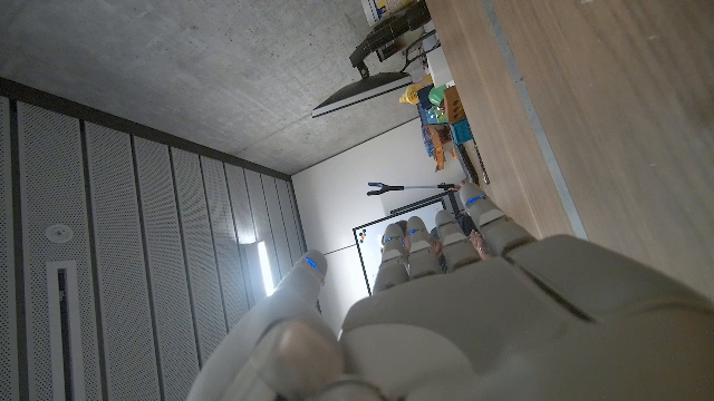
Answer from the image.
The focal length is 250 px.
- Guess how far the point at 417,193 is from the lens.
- 2.26 m
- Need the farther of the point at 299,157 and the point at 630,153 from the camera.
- The point at 299,157
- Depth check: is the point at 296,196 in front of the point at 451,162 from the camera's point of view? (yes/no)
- No
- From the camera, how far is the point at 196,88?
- 1.32 m
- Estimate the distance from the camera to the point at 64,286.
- 1.00 m
